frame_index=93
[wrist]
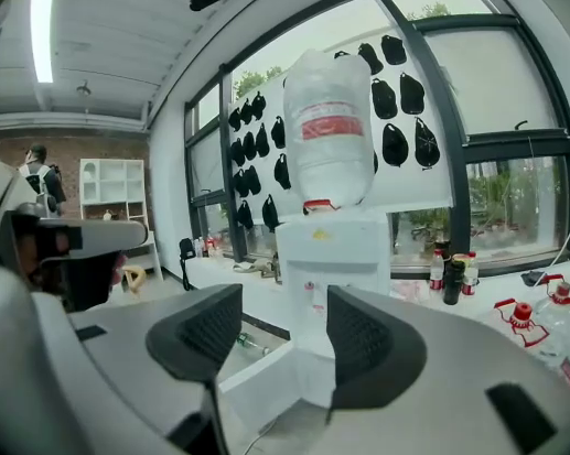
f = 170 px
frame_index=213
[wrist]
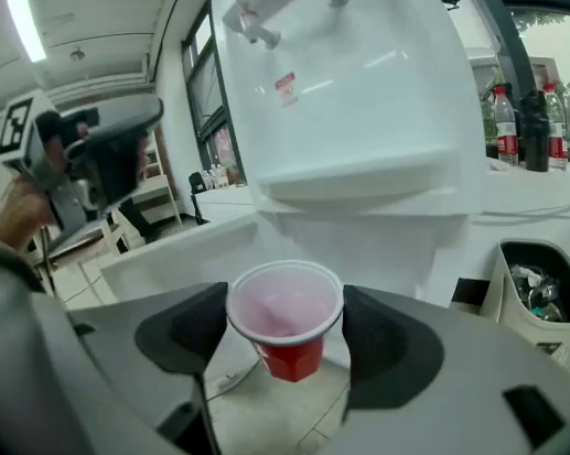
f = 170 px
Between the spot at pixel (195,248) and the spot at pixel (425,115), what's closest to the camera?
the spot at pixel (425,115)

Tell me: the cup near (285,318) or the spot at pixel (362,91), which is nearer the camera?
the cup near (285,318)

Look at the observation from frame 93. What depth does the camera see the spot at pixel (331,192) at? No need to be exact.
~17 inches

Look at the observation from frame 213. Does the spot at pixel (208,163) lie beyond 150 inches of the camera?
no

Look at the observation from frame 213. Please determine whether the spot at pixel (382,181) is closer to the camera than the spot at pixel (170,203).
yes

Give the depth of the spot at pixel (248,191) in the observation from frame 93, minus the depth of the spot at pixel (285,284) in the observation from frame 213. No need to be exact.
52 inches

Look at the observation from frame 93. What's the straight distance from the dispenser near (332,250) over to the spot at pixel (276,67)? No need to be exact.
~61 inches

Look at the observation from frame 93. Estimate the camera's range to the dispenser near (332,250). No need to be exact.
~15 inches

